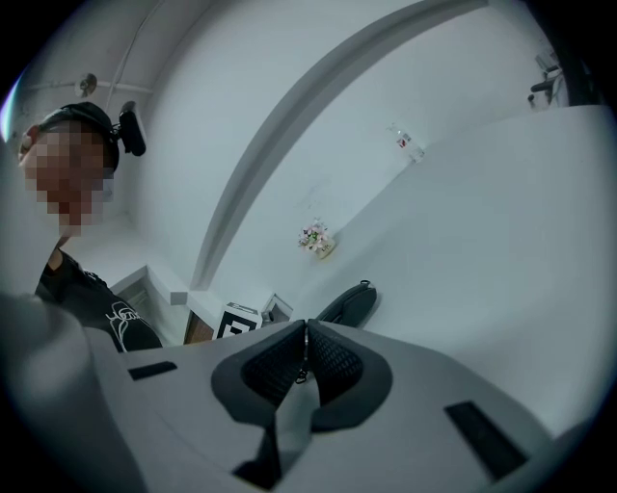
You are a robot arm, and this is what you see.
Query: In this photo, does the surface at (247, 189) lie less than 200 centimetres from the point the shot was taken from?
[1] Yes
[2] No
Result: [1]
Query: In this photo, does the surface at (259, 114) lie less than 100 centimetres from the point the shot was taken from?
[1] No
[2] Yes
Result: [2]
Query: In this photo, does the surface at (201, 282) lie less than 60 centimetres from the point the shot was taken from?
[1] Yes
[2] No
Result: [2]
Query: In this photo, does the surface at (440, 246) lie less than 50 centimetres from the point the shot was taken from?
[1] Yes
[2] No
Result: [1]
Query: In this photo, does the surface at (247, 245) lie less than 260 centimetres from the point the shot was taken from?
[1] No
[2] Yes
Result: [2]
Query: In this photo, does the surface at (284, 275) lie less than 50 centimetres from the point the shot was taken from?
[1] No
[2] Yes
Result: [1]
